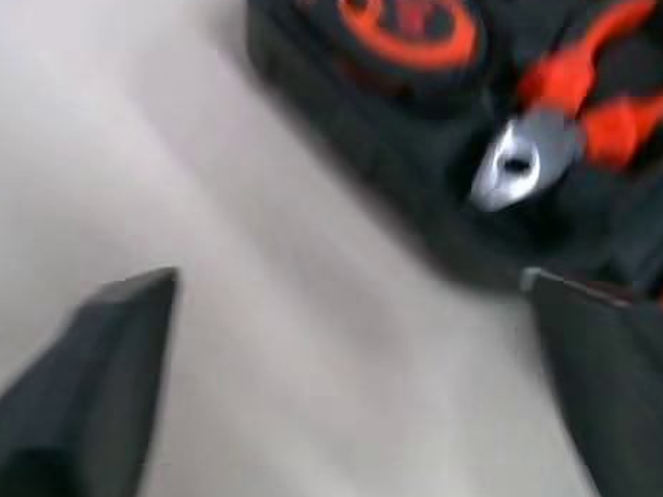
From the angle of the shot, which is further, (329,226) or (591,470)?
(329,226)

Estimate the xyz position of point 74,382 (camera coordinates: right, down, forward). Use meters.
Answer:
(-0.029, 0.015, 0.063)

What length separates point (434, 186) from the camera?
0.157 metres

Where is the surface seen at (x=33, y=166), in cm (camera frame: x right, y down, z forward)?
(-8.2, -2.3, 15.4)

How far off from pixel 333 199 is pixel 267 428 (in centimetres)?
6.9

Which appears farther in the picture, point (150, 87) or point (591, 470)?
point (150, 87)

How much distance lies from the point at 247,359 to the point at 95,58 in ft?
0.339

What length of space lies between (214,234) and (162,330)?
67mm

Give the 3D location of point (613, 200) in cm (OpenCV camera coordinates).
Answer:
(8.2, -1.4, 16.8)

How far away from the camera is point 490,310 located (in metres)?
0.164

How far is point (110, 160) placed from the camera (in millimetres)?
159

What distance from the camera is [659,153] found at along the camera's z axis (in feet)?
0.597

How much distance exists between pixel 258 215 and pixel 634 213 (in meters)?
0.108

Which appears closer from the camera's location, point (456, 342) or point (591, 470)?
point (591, 470)

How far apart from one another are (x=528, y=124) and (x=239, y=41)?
94 mm

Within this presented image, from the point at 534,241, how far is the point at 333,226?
0.183 feet

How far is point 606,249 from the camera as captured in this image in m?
0.159

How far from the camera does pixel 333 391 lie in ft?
0.476

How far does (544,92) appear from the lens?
17.8cm

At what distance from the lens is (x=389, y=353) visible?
152 mm

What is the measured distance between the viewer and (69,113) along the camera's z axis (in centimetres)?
16.2
